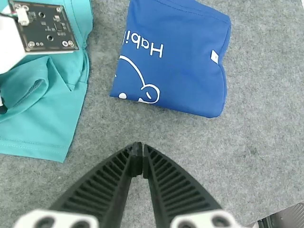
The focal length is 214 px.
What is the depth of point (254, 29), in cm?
37.0
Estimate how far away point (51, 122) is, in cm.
25.9
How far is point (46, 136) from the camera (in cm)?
25.5
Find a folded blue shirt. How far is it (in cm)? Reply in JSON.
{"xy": [175, 61], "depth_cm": 29.4}
